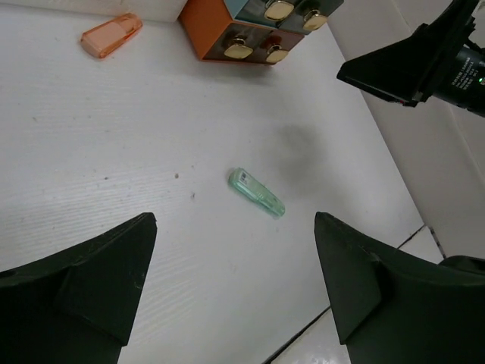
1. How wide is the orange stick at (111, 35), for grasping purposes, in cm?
approx. 2.8 centimetres
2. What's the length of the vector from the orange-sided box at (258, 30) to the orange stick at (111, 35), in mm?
approx. 179 millimetres
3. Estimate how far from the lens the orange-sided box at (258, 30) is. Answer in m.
approx. 0.382 metres
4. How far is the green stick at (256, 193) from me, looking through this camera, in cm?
approx. 35.8 centimetres
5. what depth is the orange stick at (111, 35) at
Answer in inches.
approx. 12.1 inches
